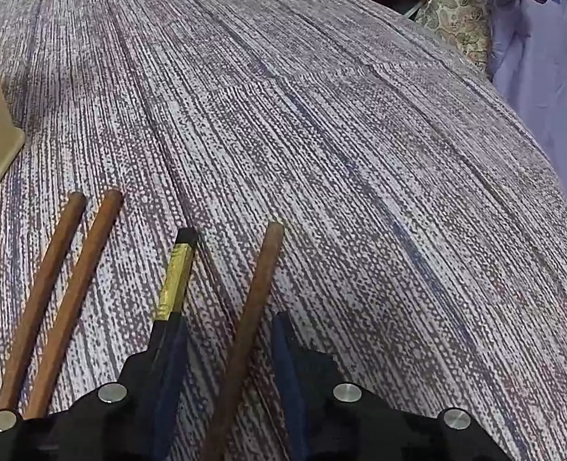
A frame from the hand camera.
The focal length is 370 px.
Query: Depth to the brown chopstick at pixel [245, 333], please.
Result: about 0.127 metres
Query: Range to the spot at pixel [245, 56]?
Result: about 0.242 metres
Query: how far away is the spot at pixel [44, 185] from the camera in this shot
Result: about 0.157 metres
